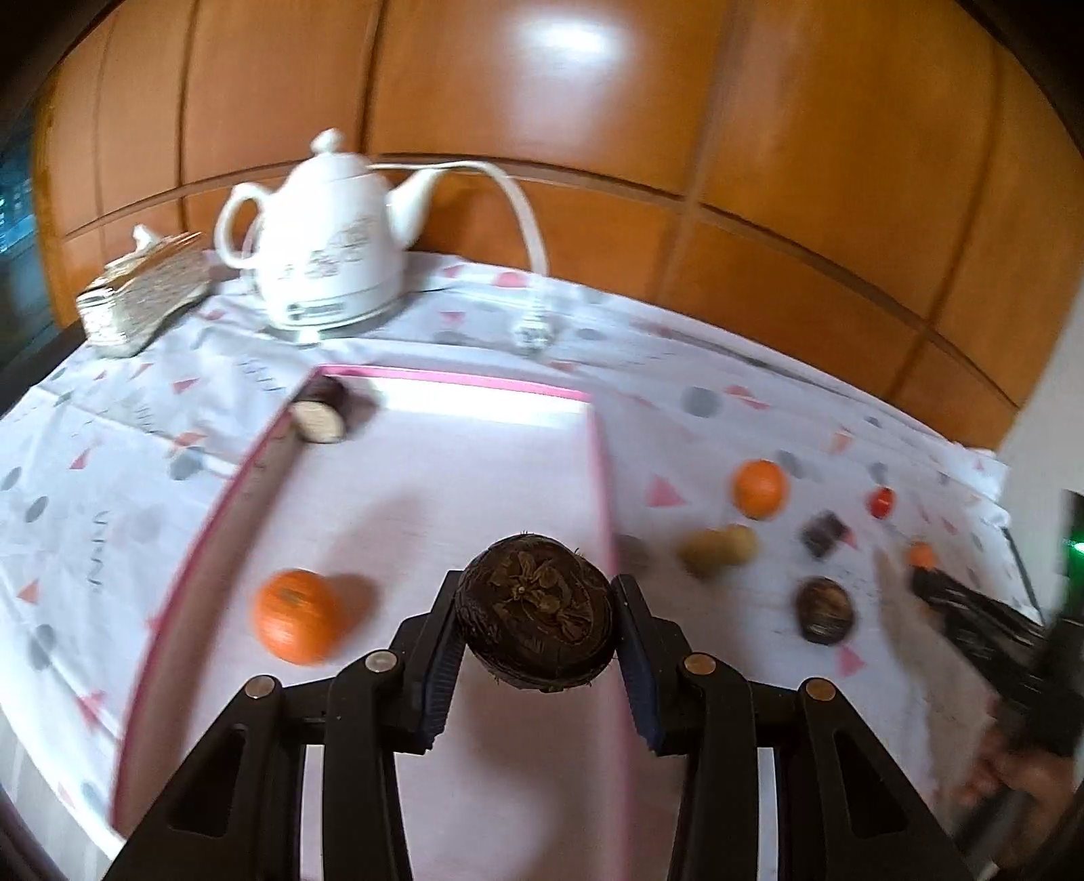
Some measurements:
If x runs from the photo's left edge rightward, is the dark brown round fruit at (534,621)'s x minus the white teapot's x positive?

yes

With depth measured from the camera, does `depth(the white teapot) < depth(the dark brown round fruit at (534,621))` hold?

no

Suppose a lens blur is added that grows stronger with distance from the camera. Which of the dark brown round fruit at (534,621) or the white teapot would be more blurred?

the white teapot

A vertical partition drawn in the image halfway between the dark brown round fruit at (534,621) and the white teapot splits the picture in two. Which part holds the dark brown round fruit at (534,621): left or right?

right

In OpenGL-style texture coordinates with v = 0 at the bottom of the image, which has the smaller v, the dark brown round fruit at (534,621) or the white teapot?

the dark brown round fruit

